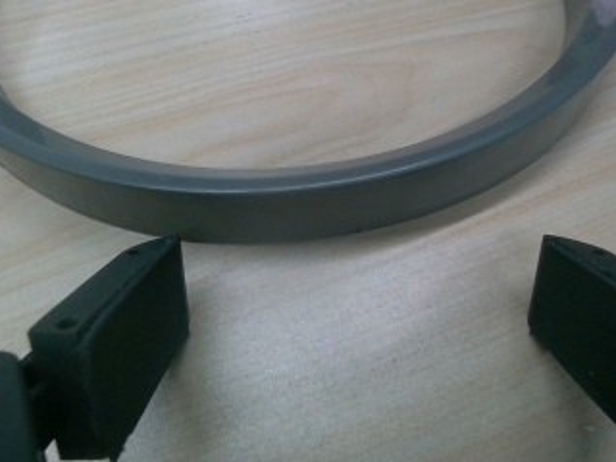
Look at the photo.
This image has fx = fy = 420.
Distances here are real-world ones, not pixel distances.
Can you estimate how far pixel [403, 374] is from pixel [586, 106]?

Roughly 0.104 m.

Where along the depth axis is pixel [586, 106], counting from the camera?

Its depth is about 0.129 m.

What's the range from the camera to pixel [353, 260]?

The camera is 0.109 m from pixel [353, 260].

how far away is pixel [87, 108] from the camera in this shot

I'd estimate 0.134 m.

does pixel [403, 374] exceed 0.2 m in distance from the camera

No

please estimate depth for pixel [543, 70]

Maybe 0.142 m.

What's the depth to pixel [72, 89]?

0.138 m or so.

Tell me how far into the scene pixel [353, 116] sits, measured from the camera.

Close to 0.132 m.

